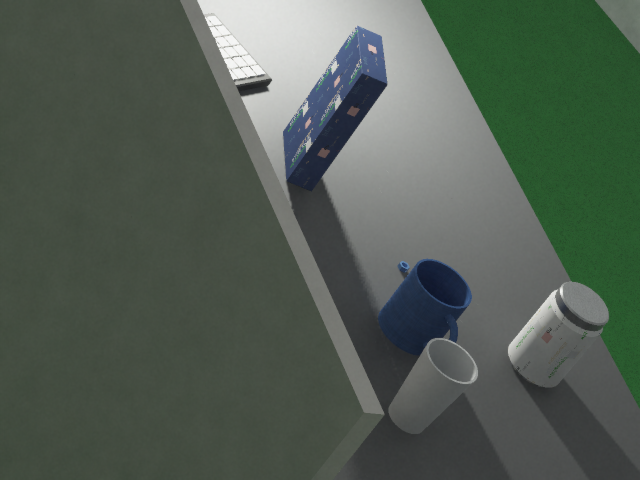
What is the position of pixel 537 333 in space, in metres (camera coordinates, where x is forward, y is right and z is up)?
(3.019, 0.270, -0.116)

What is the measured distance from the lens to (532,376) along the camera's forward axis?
119.65 inches

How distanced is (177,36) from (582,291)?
103.0 centimetres

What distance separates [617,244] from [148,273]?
2.978m

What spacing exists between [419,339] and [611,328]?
1.872 metres

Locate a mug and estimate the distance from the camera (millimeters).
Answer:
[425,306], 2921 millimeters

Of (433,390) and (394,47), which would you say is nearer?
(433,390)

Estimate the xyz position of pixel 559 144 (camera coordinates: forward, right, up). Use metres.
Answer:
(5.177, 0.509, 0.203)

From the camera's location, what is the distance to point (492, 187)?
10.957 feet

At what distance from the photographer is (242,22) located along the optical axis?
3308mm

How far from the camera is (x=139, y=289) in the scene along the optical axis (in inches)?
84.07

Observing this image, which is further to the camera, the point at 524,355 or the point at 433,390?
the point at 524,355

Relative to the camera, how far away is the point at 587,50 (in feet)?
18.216

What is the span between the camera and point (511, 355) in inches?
120.24

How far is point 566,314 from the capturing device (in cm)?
298.9

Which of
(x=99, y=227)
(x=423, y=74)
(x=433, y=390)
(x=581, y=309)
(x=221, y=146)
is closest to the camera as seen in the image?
(x=221, y=146)

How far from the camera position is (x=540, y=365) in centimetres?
302.8

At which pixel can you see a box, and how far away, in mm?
(334, 108), 3027 mm

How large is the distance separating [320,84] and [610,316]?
1.819 meters
